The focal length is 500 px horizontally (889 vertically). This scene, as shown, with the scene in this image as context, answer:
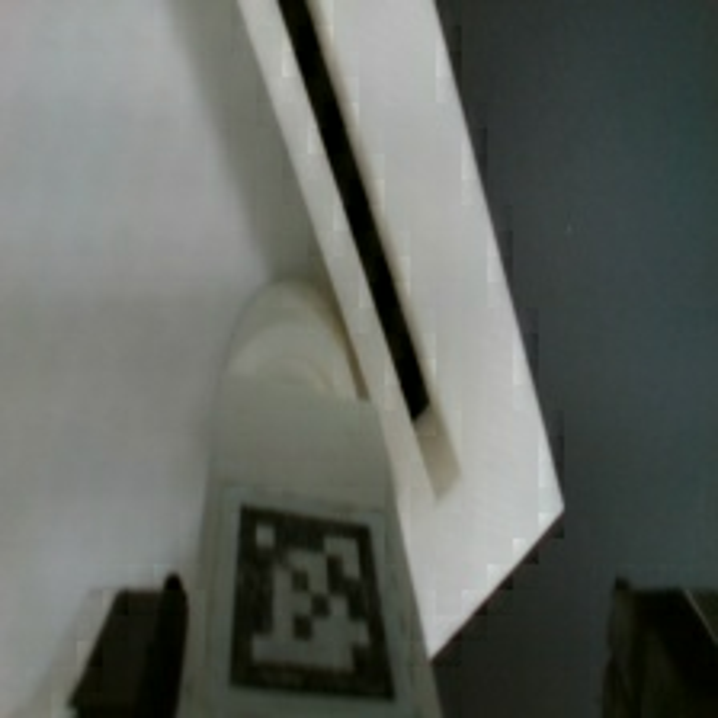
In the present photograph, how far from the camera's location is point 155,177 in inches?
4.81

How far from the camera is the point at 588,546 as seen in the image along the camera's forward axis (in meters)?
0.158

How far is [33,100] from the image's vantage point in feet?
0.380

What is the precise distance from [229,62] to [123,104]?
25 mm

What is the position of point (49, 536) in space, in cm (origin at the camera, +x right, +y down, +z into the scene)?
(-8.1, 2.7, 13.1)

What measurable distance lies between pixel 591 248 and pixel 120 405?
0.129 m

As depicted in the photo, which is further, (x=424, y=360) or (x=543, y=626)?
(x=543, y=626)

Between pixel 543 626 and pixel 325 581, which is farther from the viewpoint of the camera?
pixel 543 626

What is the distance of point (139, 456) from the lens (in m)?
0.131

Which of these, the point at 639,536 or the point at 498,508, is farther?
the point at 639,536

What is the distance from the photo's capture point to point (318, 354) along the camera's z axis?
11.1 cm

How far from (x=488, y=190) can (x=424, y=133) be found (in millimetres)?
39

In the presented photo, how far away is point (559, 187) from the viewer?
0.459 ft

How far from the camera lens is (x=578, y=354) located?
14.8 cm

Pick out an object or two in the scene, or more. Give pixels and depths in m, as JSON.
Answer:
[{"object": "leg", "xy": [315, 530], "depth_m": 0.083}]

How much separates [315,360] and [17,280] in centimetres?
7.3

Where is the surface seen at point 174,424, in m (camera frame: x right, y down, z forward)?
(-0.049, 0.010, 0.131)

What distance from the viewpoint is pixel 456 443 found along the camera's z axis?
115 mm
